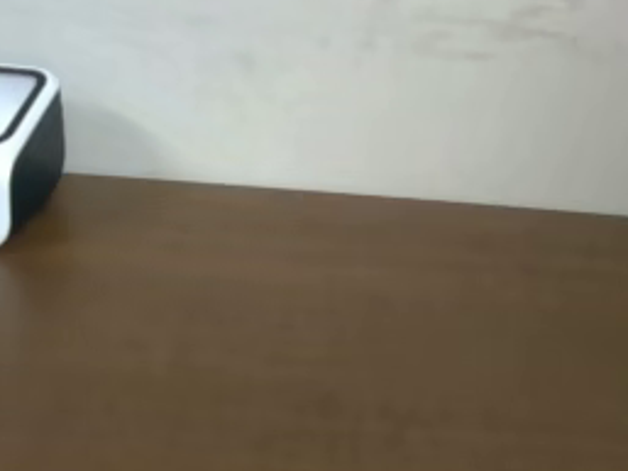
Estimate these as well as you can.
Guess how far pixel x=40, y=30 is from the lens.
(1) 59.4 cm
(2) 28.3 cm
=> (1)
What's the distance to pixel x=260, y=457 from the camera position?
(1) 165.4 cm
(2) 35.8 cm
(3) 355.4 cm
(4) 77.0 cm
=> (2)
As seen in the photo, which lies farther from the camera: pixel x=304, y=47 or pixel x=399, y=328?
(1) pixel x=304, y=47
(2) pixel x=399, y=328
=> (1)
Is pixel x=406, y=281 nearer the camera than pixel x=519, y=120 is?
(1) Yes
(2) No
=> (1)
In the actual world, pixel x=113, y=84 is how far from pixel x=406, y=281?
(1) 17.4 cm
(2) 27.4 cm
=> (2)
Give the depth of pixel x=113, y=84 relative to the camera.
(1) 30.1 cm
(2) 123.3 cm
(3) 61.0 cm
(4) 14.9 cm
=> (3)
